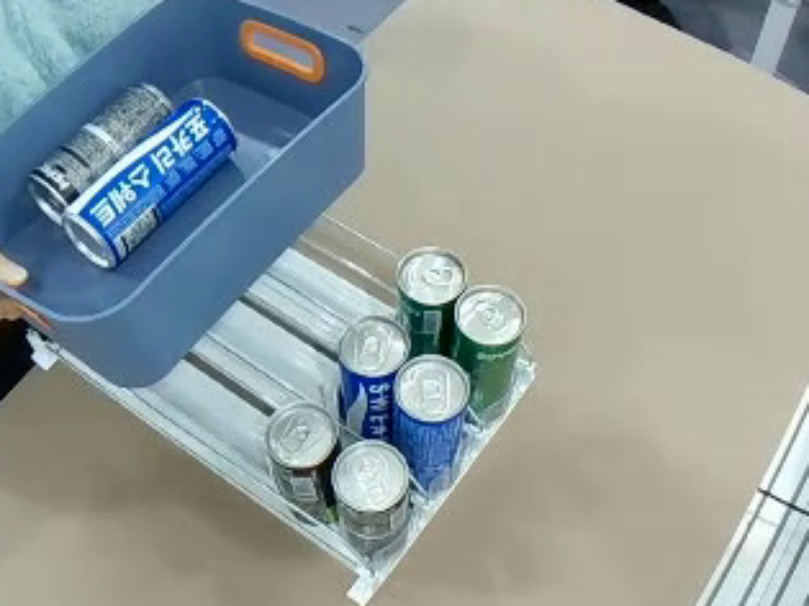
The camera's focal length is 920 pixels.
If this photo were rotated 90 degrees clockwise, would the blue can at (163,173) end up above or below the dark can at (373,353)? -> above
A crop window is centered on the blue can at (163,173). To re-center it on the dark can at (373,353), which way should it slide, right or left? -> right
Measuring in pixels up from the bottom edge of the photo, is the dark can at (373,353) at a lesser height than the blue can at (163,173)? -> yes
With pixel rows counted downward from the top edge, which has the larger row number, the dark can at (373,353) or the blue can at (163,173)? -> the dark can
